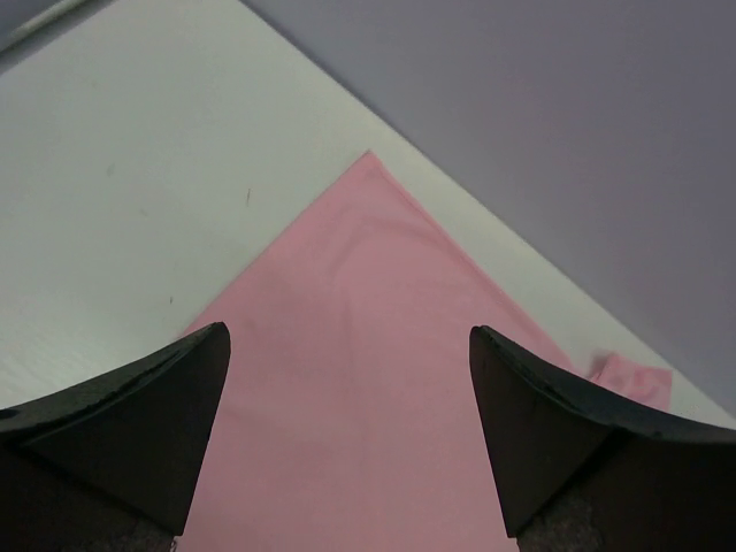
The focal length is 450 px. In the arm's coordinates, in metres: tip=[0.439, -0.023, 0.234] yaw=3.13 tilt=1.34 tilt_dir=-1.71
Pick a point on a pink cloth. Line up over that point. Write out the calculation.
Pink cloth: pixel (349, 447)
Going straight down, the gripper lands at: (208, 411)
Error right in the image ≈ 0.114 m
Error up in the image ≈ -0.019 m
Image right, in the arm's axes = (cos(yaw), sin(yaw)) = (cos(3.13), sin(3.13)) = (-1.000, 0.012)
Image up, in the arm's axes = (-sin(yaw), cos(yaw)) = (-0.012, -1.000)
Move = error right * image right + error up * image up = 0.114 * (-1.000, 0.012) + (-0.019) * (-0.012, -1.000) = (-0.114, 0.020) m
New position = tip + move = (0.439, -0.023) + (-0.114, 0.020) = (0.325, -0.003) m
Length of the move = sqrt((-0.114)^2 + 0.020^2) = 0.116 m
Lined up before moving (within 0.02 m)? 0.116 >= 0.02, so no
